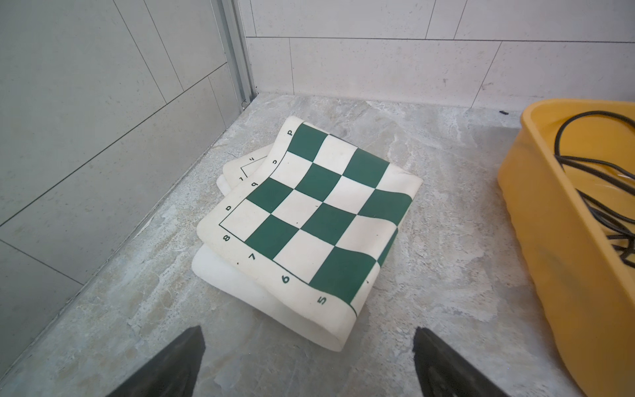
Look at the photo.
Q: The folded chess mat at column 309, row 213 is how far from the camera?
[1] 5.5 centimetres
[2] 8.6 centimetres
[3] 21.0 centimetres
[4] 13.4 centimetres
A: [3] 21.0 centimetres
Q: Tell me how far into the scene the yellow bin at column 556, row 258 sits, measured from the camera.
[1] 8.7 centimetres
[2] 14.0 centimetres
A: [2] 14.0 centimetres
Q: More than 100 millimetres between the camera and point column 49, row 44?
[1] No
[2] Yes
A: [2] Yes
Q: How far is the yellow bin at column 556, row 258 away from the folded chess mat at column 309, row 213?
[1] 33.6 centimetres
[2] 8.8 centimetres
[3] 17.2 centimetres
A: [3] 17.2 centimetres
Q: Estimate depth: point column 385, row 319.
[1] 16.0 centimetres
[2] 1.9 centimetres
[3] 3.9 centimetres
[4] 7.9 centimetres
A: [1] 16.0 centimetres
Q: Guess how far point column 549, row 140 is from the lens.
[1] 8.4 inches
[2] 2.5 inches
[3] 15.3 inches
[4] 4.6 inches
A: [1] 8.4 inches
